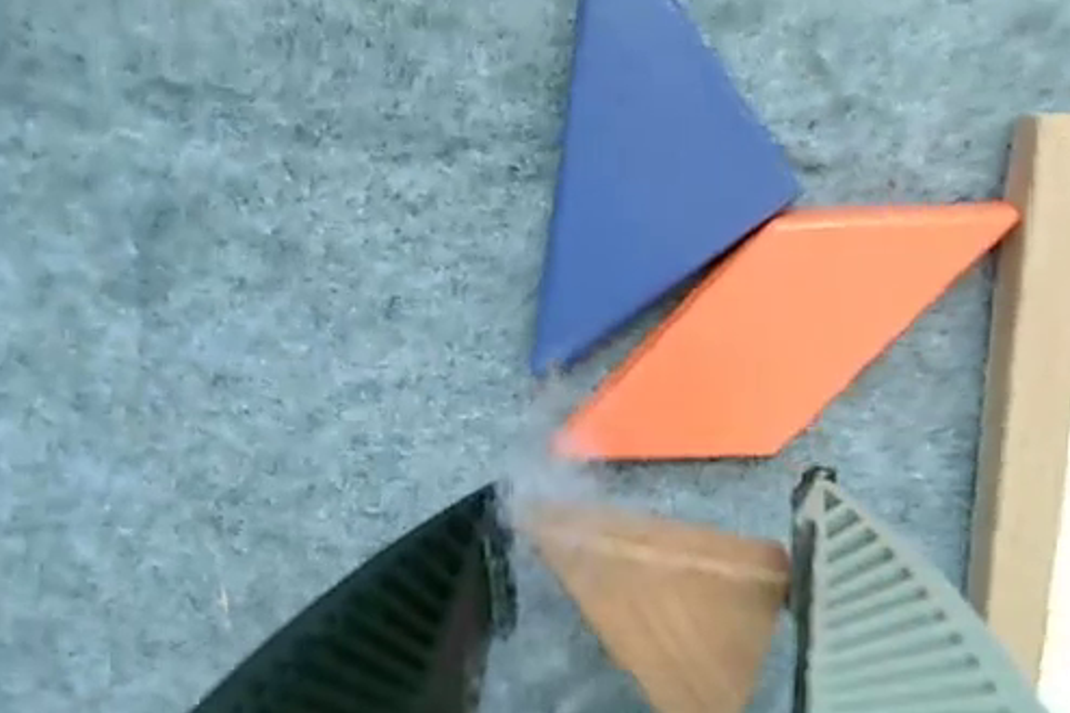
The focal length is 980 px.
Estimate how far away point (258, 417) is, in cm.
15.2
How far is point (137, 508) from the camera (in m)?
0.158
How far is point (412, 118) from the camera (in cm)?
13.9
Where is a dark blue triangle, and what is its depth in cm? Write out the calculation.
Location: (674, 172)
Endpoints: (563, 134), (786, 164)
Apparent size = sqrt((786 - 563)**2 + (164 - 134)**2) = 225 px
Real size ~ 3.0 cm
Distance from the camera = focal length * real size / apparent size = 980 * 3.0 / 225 = 13.1 cm
